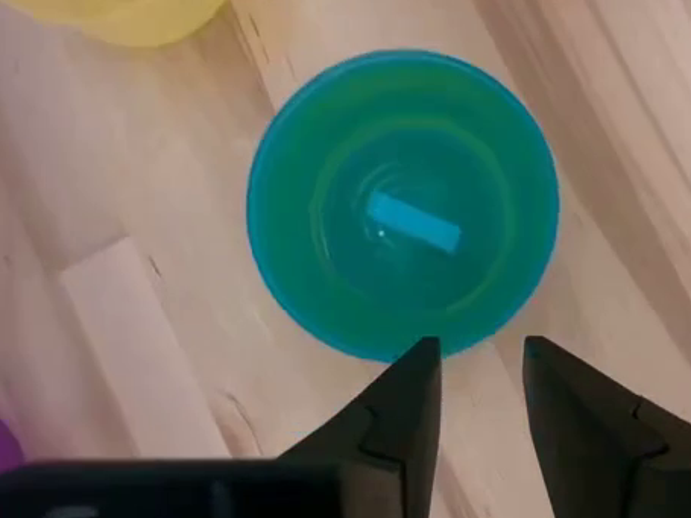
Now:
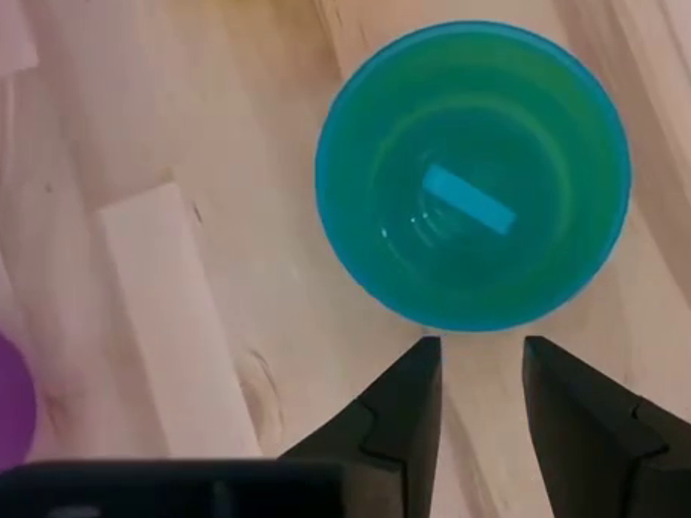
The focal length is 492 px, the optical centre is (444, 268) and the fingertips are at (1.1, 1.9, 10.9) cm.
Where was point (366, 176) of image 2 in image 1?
[306, 213]
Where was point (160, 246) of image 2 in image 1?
[123, 301]
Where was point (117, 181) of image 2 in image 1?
[73, 242]
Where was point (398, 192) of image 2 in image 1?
[341, 221]
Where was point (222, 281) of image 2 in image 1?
[187, 329]
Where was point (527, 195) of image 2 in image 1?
[470, 208]
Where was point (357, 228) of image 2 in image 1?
[302, 264]
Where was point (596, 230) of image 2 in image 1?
[538, 232]
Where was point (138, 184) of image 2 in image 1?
[94, 243]
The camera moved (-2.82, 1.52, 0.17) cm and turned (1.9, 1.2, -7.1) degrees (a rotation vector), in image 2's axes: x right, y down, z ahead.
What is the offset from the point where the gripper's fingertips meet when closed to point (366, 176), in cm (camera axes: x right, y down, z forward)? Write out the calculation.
Match in image 1: (306, 213)
Lens distortion: small
With the camera's turn undone = (306, 213) rotated by (-1.9, -1.2, 7.1) degrees = (302, 212)
Disparity in x = 302 − 366 = -64 px
Pixels from centre = 302 − 444 = -142 px
Depth = (focal length × move right − pixels from centre × move ahead) ÷ disparity = (492 × (-2.82) − (-142) × 0.17) ÷ (-64) = (-1387.44 − (-24.14)) ÷ (-64) = -1363.3 ÷ (-64) = 21.3 cm
Right of the camera = (x − centre x) × depth ÷ focal length = (366 − 444) × 21.3 ÷ 492 = -3.4 cm
Down from the camera = (y − centre y) × depth ÷ focal length = (176 − 268) × 21.3 ÷ 492 = -4.0 cm
Offset = (right, down, depth) − fingertips = (-3.4, -4.0, 21.3) − (1.1, 1.9, 10.9) = (-4.5, -5.9, 10.4) cm
Is that point where the fingertips would close? no
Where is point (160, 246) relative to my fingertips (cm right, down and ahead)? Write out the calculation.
Match in image 1: (123, 301)
Lens distortion: small
With the camera's turn undone = (123, 301) rotated by (-1.9, -1.2, 7.1) degrees = (105, 277)
Disparity in x = 105 − 160 = -55 px
Pixels from centre = 105 − 444 = -339 px
Depth = (focal length × move right − pixels from centre × move ahead) ÷ disparity = (492 × (-2.82) − (-339) × 0.17) ÷ (-55) = (-1387.44 − (-57.63)) ÷ (-55) = -1329.81 ÷ (-55) = 24.2 cm
Right of the camera = (x − centre x) × depth ÷ focal length = (160 − 444) × 24.2 ÷ 492 = -14.0 cm
Down from the camera = (y − centre y) × depth ÷ focal length = (246 − 268) × 24.2 ÷ 492 = -1.1 cm
Offset = (right, down, depth) − fingertips = (-14.0, -1.1, 24.2) − (1.1, 1.9, 10.9) = (-15.1, -3.0, 13.3) cm
Is that point where the fingertips would close? no
